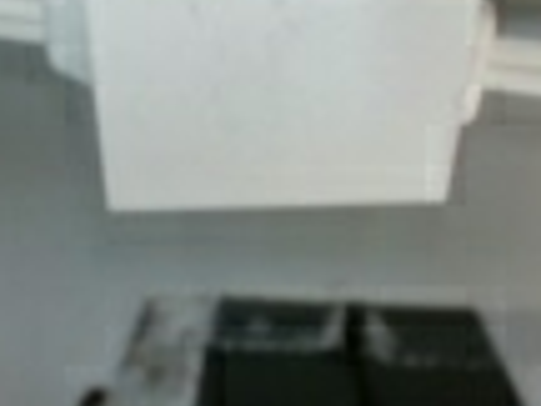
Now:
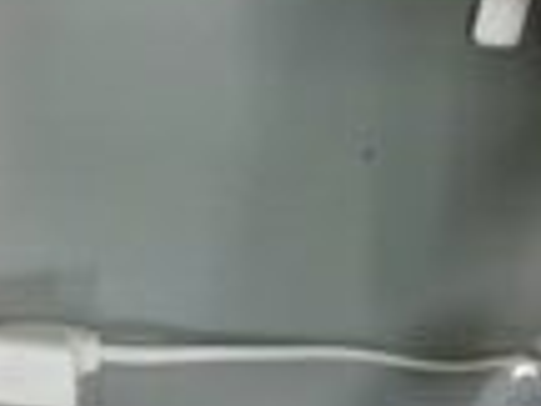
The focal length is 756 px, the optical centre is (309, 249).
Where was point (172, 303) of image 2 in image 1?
out of view
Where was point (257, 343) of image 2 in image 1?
out of view
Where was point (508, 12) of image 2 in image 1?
out of view
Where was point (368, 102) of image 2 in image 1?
out of view
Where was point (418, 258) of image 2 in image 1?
out of view
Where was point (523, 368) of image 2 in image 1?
out of view
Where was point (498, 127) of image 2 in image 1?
out of view
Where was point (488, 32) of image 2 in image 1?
out of view
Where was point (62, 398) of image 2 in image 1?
[384, 148]
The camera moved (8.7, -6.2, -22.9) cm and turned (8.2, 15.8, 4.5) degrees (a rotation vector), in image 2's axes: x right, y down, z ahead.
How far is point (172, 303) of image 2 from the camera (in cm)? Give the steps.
In image 1: out of view, so can't triangulate
Estimated depth ≈ 34.3 cm
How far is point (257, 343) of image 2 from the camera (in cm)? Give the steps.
In image 1: out of view, so can't triangulate
Estimated depth ≈ 36.2 cm
